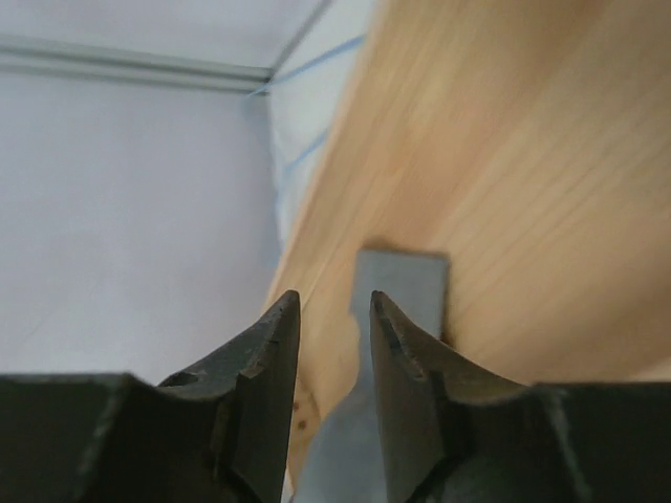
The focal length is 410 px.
**Question:** What distance is there between the spot at pixel (470, 293) and the spot at pixel (239, 278)? Use inches. Reply in plain English.
**Answer:** About 16.6 inches, straight-line.

**Question:** Give me the depth of the spot at pixel (652, 469). Use inches. Reply in plain English.
**Answer:** That's 1.2 inches.

**Question:** The spot at pixel (585, 94) is how far from the camera? Use inches. Reply in plain English.
**Answer:** Roughly 7.2 inches from the viewpoint.

**Question:** depth from camera for the spot at pixel (112, 162)
Use inches. Reply in plain English.
**Answer:** The camera is 21.0 inches from the spot at pixel (112, 162).

